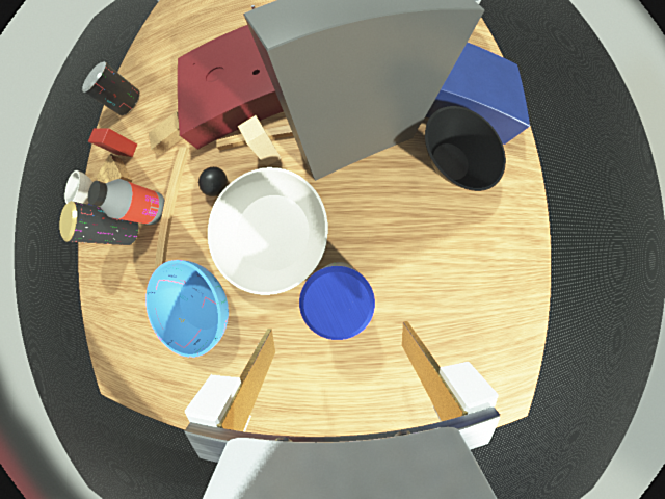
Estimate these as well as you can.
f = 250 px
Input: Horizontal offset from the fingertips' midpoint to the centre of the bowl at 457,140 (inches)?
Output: Roughly 9 inches
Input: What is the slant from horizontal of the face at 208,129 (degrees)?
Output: Roughly 90 degrees
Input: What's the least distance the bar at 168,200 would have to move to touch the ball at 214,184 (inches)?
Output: Roughly 2 inches
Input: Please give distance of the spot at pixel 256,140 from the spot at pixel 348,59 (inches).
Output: Roughly 6 inches
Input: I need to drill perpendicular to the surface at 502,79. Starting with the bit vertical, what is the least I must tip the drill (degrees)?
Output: Roughly 0 degrees
